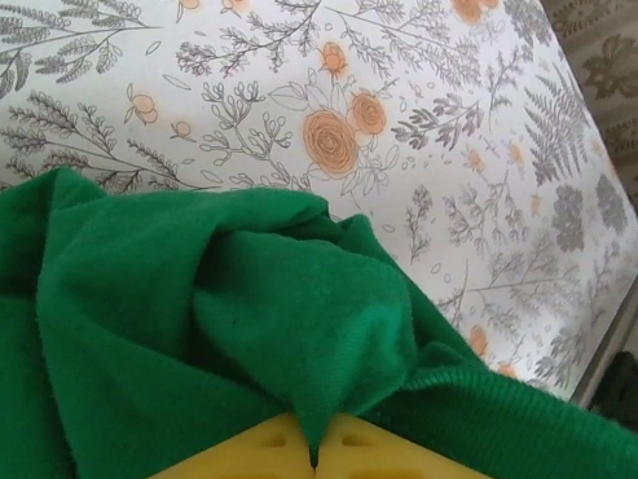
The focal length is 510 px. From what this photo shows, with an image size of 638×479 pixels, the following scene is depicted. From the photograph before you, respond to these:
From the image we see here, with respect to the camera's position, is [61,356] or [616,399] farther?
[616,399]

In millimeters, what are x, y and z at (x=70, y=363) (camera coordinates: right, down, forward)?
(-65, 32, 129)

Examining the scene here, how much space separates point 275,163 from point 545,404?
200 millimetres

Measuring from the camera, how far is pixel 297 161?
27.1 cm

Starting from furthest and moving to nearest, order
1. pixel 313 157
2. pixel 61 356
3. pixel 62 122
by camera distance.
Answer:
pixel 313 157 → pixel 62 122 → pixel 61 356

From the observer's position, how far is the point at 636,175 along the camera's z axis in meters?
0.574

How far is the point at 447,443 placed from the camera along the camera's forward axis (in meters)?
0.091

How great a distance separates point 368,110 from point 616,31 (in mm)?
369

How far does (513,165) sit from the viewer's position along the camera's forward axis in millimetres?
405

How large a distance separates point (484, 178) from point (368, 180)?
121mm

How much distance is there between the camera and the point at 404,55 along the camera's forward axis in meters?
0.350

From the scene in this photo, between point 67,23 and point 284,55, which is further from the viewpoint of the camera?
point 284,55

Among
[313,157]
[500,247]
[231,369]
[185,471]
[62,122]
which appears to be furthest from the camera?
[500,247]

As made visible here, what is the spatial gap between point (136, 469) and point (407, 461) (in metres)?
0.077

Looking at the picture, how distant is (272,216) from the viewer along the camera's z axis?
0.458 feet

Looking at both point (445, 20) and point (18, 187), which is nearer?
point (18, 187)

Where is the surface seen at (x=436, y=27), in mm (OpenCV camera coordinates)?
(88, -158, 381)

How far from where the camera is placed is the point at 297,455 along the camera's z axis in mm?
74

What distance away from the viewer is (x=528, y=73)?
1.494 ft

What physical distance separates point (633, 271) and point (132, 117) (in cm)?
49.1

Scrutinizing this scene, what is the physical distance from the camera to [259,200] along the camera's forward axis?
0.138 meters

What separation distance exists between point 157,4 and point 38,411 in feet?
0.620

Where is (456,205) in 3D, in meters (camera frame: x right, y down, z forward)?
(0.094, -0.023, 0.349)
